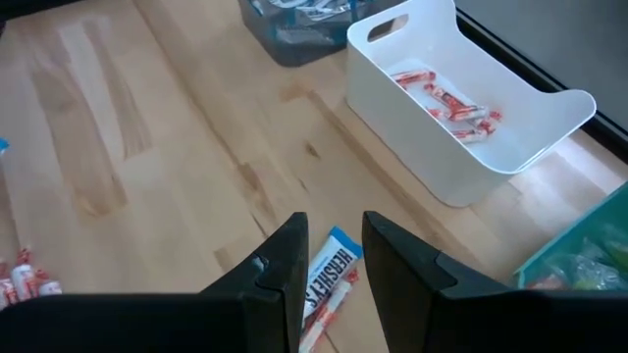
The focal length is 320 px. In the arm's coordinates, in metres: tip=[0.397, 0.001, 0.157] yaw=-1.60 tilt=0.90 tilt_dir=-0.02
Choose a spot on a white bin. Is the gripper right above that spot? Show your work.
White bin: at (471, 109)
Going straight down, the gripper lands at: (326, 303)
Gap right in the picture ≈ 0.153 m
Gap up in the picture ≈ 0.187 m
Picture right, in the arm's axes = (cos(yaw), sin(yaw)) = (cos(-1.60), sin(-1.60)) = (-0.029, -1.000)
Picture up, in the arm's axes = (-sin(yaw), cos(yaw)) = (1.000, -0.029)
Move = gap right × picture right + gap up × picture up = 0.153 × (-0.029, -1.000) + 0.187 × (1.000, -0.029) = (0.183, -0.158) m
New position = tip + move = (0.397, 0.001) + (0.183, -0.158) = (0.580, -0.157) m
Distance to move = √(0.183² + (-0.158)²) = 0.242 m
Lined up (within 0.02 m)? 0.242 ≥ 0.02, so no
